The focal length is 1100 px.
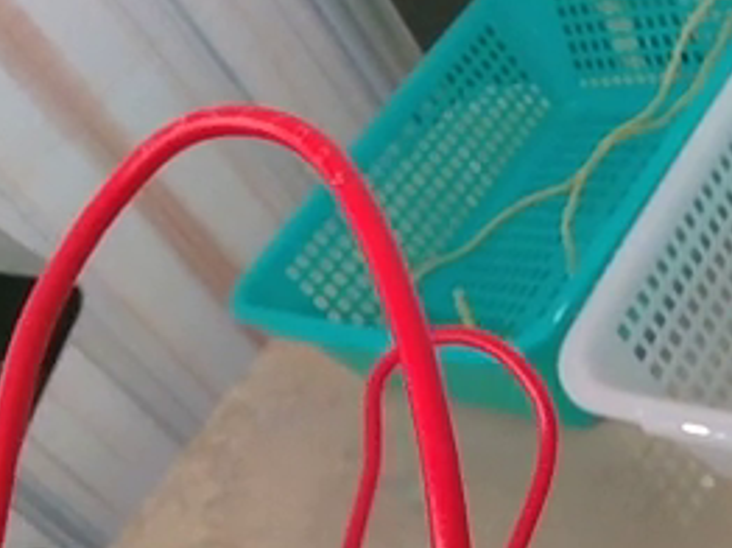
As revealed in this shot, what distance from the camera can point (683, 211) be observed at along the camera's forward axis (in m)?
0.531

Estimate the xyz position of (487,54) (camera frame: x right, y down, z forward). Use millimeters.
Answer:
(90, -158, 814)

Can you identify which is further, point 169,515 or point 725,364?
point 169,515

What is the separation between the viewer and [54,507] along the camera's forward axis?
81.7 cm

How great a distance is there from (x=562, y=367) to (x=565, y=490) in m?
0.119

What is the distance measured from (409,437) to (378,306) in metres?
0.108

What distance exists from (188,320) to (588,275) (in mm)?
438

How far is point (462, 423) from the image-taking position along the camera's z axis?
0.658 meters

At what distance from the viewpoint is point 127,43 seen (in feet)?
2.759

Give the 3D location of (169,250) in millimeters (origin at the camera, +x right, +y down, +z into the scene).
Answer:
(-149, -16, 871)

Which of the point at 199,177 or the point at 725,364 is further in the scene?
the point at 199,177

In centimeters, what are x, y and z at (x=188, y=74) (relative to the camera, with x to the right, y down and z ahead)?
(-13.3, -15.0, 87.4)

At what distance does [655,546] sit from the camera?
0.517 meters

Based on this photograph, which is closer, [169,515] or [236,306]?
[236,306]

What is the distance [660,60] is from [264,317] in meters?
0.337

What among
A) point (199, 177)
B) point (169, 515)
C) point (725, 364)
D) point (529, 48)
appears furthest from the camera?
point (199, 177)

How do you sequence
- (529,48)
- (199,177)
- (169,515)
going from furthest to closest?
(199,177) → (529,48) → (169,515)

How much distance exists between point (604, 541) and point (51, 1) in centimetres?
53.5

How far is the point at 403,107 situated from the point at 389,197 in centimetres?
6.3

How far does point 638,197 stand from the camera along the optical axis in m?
0.546

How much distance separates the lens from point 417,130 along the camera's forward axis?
0.778m

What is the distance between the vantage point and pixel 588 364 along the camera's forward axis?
480 mm

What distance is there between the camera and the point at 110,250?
83.9 centimetres
